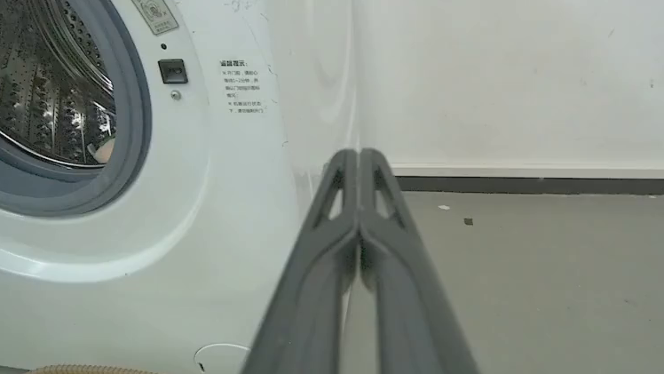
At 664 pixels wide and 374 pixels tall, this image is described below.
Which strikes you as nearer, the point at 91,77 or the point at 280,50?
the point at 280,50

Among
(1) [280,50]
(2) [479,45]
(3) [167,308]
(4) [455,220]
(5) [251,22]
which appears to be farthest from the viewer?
(4) [455,220]

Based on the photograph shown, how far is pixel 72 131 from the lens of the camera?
0.66 m

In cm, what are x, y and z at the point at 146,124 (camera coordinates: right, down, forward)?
(-17.9, -6.0, 42.2)

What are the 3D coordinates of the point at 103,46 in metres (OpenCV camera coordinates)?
(-0.198, -0.121, 0.370)

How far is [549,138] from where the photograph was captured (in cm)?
87.8

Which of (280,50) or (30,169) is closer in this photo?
(280,50)

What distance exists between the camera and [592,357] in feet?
2.12

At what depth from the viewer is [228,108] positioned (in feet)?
1.21

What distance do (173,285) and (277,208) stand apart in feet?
0.59

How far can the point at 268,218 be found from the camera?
1.412 ft

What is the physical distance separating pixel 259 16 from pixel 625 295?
74.3 centimetres

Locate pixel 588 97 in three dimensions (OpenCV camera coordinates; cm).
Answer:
(50.5, -17.5, 81.8)

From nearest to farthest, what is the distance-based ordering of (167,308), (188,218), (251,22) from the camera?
(251,22) < (188,218) < (167,308)

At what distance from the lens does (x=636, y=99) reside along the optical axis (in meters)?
0.81

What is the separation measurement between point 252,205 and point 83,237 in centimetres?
24.1

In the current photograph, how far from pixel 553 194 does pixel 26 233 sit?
95.1 cm

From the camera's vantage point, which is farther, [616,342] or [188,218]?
[616,342]

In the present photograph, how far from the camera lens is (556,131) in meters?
0.87

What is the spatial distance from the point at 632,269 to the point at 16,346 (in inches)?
39.16

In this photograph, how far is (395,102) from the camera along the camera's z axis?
89.5cm

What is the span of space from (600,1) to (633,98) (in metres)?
0.21

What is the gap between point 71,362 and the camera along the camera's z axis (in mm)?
656
